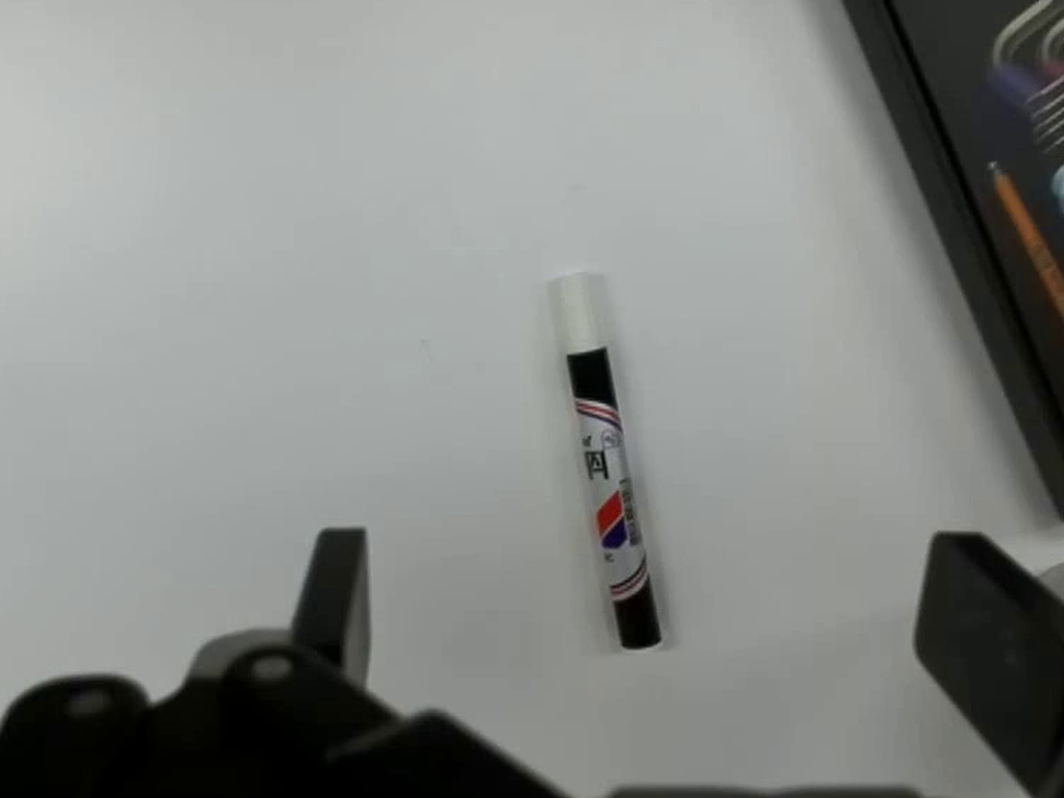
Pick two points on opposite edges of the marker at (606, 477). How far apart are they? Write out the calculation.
Real span ≈ 14.5 cm
Edge pixels: (569, 276), (639, 648)
Span in pixels = √((639 − 569)² + (648 − 276)²) = 379 px
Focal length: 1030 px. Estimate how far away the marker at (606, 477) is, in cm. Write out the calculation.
Distance = focal length × real span / span in pixels = 1030 × 14.5 / 379 = 39.4 cm
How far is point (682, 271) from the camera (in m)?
0.39
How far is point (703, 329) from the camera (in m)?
0.39
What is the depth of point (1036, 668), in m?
0.13
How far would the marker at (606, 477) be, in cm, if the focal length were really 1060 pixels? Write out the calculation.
Distance = focal length × real span / span in pixels = 1060 × 14.5 / 379 = 40.6 cm
